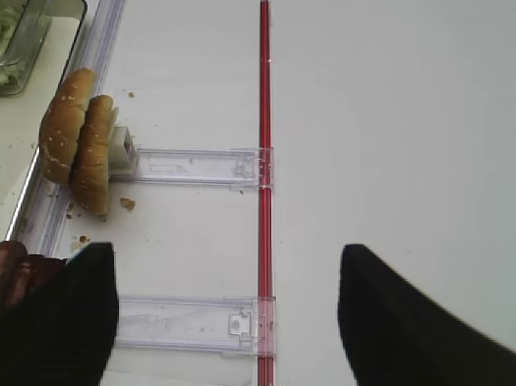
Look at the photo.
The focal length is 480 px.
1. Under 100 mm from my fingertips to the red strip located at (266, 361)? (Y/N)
N
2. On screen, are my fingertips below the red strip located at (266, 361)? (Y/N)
N
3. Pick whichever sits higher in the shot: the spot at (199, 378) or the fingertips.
the fingertips
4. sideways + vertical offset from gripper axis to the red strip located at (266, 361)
26 mm to the right; 171 mm down
